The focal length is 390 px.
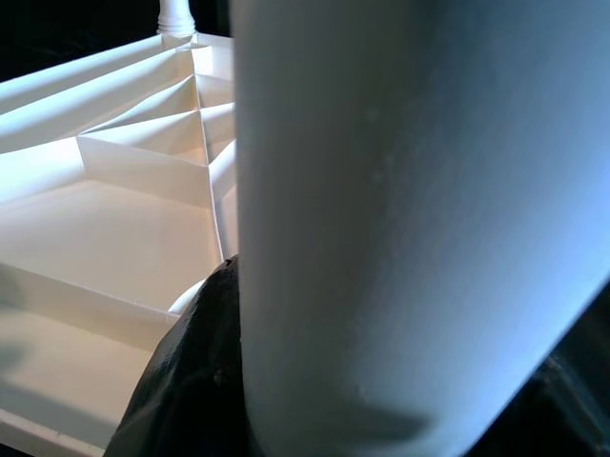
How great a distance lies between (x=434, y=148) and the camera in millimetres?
45

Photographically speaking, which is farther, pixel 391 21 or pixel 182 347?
pixel 182 347

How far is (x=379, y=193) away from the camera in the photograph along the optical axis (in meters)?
0.048

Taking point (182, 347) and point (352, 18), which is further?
point (182, 347)

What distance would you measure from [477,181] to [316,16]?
0.027 m

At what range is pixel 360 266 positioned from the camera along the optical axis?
52 mm

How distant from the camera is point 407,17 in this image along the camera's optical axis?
0.039 metres

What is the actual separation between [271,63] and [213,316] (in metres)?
0.042

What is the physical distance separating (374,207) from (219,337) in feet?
0.108

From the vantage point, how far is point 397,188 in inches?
1.87

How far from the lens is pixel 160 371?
0.197 ft

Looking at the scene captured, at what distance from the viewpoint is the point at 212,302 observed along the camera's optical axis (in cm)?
6.7

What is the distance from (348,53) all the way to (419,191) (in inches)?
0.72

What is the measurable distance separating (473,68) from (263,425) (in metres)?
0.056

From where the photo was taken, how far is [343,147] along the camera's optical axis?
4.7cm

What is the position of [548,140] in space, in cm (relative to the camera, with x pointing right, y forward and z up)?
(2.8, 4.5, 1.0)

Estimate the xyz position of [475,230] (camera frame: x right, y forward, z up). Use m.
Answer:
(0.022, 0.049, -0.001)

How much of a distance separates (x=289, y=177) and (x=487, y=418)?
0.046 m

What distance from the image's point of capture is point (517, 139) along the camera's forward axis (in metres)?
0.045

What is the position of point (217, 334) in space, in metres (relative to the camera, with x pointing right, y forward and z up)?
(-0.014, 0.062, -0.018)
